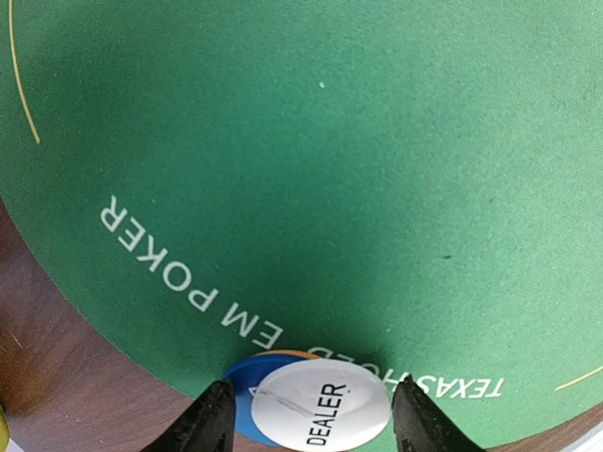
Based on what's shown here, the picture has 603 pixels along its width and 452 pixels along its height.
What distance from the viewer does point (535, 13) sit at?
62mm

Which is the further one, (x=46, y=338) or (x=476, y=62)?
(x=46, y=338)

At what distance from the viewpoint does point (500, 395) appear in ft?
0.348

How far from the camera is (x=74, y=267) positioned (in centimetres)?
9.3

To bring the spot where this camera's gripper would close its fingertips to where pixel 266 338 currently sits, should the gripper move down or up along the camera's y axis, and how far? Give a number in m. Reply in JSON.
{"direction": "up", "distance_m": 0.019}

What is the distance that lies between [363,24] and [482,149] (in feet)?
0.152

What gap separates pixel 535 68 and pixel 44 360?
23.5 cm

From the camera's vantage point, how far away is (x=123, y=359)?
0.107 m

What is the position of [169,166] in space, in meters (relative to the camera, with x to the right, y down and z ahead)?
(-0.039, -0.019, 0.081)

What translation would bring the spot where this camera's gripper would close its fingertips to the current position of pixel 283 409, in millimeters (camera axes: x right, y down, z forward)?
(-10, 5, 1)

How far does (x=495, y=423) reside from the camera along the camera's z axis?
0.369ft

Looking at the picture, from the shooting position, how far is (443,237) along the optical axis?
85 millimetres

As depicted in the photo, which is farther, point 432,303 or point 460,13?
point 432,303

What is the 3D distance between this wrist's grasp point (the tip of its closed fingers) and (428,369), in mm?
42

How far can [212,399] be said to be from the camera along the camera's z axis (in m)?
0.078

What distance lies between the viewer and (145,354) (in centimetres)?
10.4

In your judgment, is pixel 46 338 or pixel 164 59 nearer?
pixel 164 59

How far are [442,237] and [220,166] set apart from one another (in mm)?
65

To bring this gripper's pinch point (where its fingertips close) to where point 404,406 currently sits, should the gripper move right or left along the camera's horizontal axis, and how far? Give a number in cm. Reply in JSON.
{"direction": "right", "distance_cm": 2.6}

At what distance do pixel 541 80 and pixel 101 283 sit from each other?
0.157 m

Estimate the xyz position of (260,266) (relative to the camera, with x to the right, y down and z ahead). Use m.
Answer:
(-0.014, 0.009, 0.090)

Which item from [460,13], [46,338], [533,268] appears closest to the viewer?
[460,13]

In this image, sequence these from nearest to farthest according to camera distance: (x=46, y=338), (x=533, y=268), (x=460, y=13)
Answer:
(x=460, y=13)
(x=533, y=268)
(x=46, y=338)

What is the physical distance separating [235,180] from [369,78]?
0.044 m

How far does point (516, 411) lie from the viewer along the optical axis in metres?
0.110

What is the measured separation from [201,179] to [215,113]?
18mm

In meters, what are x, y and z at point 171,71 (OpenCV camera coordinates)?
(-0.038, -0.045, 0.073)
